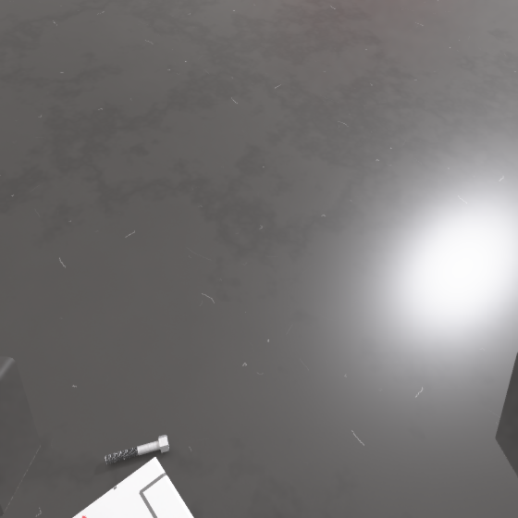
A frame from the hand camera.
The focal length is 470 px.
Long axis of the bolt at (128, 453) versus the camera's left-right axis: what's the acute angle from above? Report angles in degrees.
17°

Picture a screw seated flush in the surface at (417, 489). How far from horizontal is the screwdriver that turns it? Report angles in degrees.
90°

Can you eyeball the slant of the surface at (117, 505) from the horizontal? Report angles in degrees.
0°

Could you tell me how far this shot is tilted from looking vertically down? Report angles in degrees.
36°

